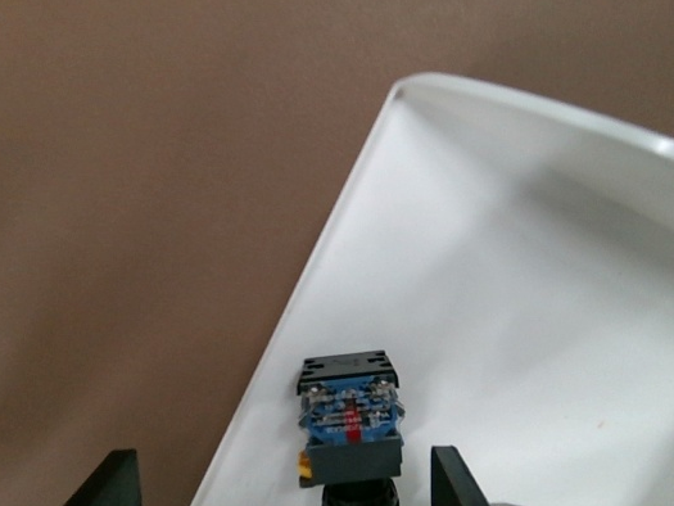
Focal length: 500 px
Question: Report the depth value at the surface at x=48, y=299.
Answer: about 10.8 inches

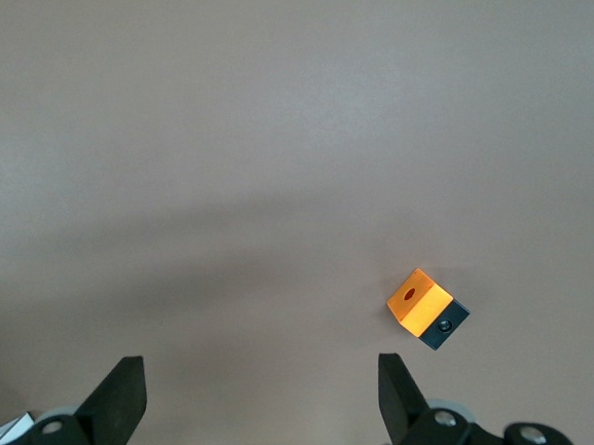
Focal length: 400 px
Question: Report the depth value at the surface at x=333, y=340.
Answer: about 24.2 inches

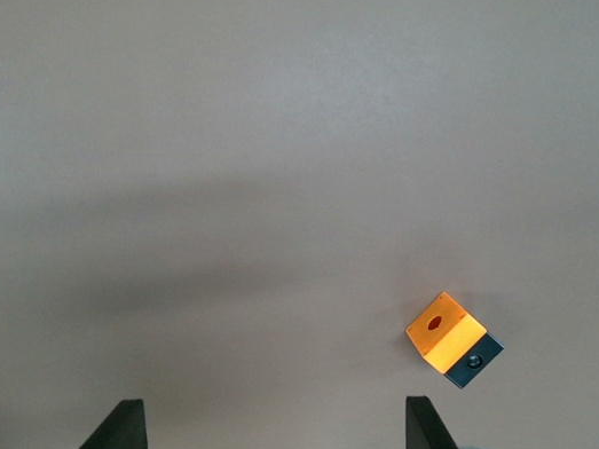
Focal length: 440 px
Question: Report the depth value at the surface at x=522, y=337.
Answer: about 22.7 inches

